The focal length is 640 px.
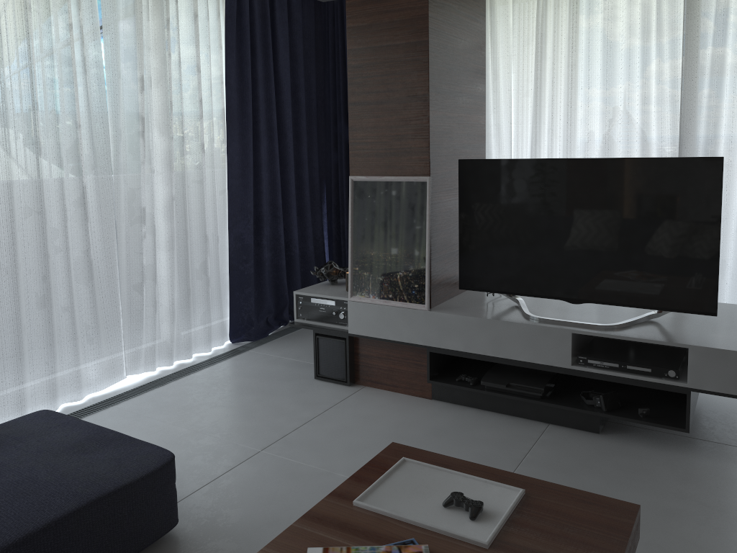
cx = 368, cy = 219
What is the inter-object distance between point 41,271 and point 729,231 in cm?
397

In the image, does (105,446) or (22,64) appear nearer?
(105,446)

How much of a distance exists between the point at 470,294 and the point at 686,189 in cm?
132

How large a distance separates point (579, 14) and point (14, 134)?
11.5 feet

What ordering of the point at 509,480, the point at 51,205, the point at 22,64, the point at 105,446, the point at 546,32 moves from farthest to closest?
the point at 546,32
the point at 51,205
the point at 22,64
the point at 105,446
the point at 509,480

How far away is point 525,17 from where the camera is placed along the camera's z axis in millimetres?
4450

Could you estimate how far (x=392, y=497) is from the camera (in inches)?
72.7

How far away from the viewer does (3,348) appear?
316cm

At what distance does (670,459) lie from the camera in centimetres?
273

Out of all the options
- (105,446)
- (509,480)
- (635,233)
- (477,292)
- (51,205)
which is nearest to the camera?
(509,480)

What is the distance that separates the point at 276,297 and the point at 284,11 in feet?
7.12

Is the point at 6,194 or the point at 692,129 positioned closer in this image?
the point at 6,194

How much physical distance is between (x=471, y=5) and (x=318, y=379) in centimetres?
235

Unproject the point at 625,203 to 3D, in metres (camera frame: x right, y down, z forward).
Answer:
(1.20, -0.08, 2.96)

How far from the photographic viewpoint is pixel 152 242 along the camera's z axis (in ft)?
12.7

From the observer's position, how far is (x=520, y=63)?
14.8 feet

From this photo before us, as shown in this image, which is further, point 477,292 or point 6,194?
point 477,292

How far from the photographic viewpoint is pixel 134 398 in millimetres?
3535

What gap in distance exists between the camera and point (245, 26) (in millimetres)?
4428

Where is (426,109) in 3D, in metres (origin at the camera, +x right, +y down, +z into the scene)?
(0.30, -0.57, 3.27)

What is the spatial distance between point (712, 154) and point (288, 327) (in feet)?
10.3

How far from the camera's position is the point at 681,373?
2.84 meters

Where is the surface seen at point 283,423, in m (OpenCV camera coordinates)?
(-0.43, 1.02, 3.18)
